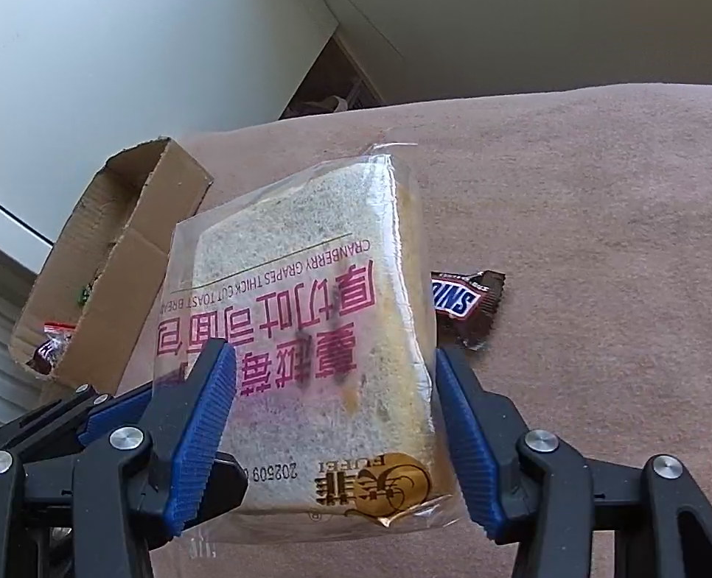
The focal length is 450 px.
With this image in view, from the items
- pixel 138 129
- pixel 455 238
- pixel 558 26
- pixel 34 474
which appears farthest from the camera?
pixel 558 26

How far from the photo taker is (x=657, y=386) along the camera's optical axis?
0.159 meters

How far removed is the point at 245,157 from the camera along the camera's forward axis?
415 mm

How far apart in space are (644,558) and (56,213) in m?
0.570

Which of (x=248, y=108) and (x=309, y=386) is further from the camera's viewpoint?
(x=248, y=108)

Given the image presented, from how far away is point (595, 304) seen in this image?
19.1cm

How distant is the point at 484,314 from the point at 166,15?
57.2cm

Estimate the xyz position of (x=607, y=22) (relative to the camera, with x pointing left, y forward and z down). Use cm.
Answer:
(-37.8, 50.3, -37.3)

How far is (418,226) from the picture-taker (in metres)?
0.129

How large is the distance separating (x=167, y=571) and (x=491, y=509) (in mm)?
260

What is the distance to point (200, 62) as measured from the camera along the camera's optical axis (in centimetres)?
55.7

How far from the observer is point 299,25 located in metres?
0.685

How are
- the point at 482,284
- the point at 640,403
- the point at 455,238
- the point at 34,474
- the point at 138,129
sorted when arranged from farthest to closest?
the point at 138,129 > the point at 455,238 > the point at 482,284 > the point at 640,403 > the point at 34,474

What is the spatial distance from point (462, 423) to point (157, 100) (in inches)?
23.02

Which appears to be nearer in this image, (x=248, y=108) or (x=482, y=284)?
(x=482, y=284)

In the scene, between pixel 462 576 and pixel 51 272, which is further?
pixel 51 272

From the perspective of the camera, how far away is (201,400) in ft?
0.296

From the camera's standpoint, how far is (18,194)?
0.399 meters

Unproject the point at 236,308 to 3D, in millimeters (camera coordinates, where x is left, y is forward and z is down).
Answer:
(34, 127, 6)

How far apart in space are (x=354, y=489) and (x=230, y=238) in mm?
86

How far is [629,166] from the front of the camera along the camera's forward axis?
0.205 metres

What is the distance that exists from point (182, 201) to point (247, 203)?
290 millimetres

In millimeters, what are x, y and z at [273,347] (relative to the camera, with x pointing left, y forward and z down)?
(21, 115, 15)
